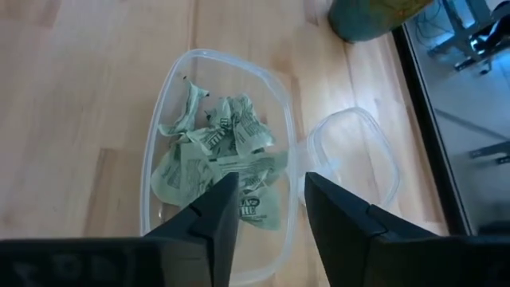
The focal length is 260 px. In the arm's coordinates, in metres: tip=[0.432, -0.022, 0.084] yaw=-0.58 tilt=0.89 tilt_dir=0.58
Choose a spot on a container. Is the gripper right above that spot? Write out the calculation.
Container: at (218, 72)
Spot straight below the gripper: (208, 218)
Offset right in the image: about -0.001 m
Offset up in the image: about 0.128 m
Image right, in the arm's axes = (cos(yaw), sin(yaw)) = (cos(-0.58), sin(-0.58)) = (0.836, -0.548)
Image up, in the arm's axes = (-sin(yaw), cos(yaw)) = (0.548, 0.836)
Move = offset right * image right + offset up * image up = -0.001 * (0.836, -0.548) + 0.128 * (0.548, 0.836) = (0.069, 0.108) m
New position = tip + move = (0.432, -0.022) + (0.069, 0.108) = (0.501, 0.086) m
Distance to move = sqrt(0.069^2 + 0.108^2) = 0.128 m
Lined up (within 0.02 m)? 0.128 >= 0.02, so no
